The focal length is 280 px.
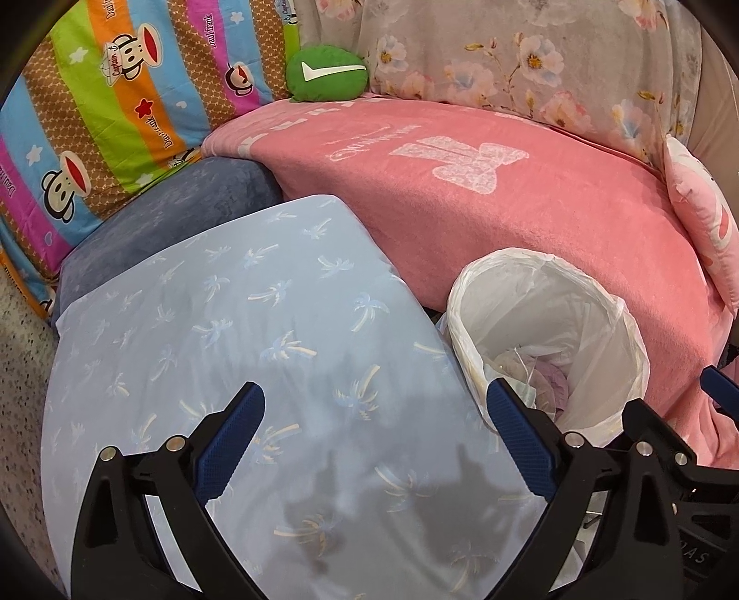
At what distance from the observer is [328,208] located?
450 mm

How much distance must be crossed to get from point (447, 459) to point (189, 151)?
1174mm

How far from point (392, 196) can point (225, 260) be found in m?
0.282

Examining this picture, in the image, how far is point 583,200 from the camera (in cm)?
38.1

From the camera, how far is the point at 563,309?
346mm

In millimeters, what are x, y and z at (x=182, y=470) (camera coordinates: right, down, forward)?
(-54, 47, 55)

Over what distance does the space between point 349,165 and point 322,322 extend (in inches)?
12.76

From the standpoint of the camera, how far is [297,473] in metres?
0.196

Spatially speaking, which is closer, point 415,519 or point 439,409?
point 415,519

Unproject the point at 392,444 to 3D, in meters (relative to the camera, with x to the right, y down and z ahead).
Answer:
(0.013, 0.116, 0.211)

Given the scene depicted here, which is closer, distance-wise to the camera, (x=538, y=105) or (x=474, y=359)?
(x=474, y=359)

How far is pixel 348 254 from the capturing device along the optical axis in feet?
1.203

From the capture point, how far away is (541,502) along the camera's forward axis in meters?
0.161

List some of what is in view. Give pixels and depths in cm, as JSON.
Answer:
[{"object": "blue cloth", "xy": [240, 323], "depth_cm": 30.1}, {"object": "bin", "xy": [550, 342], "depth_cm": 38.8}]

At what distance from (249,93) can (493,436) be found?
1.254 meters

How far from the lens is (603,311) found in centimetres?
28.3

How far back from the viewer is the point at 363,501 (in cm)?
18.1

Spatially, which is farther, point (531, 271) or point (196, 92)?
point (196, 92)
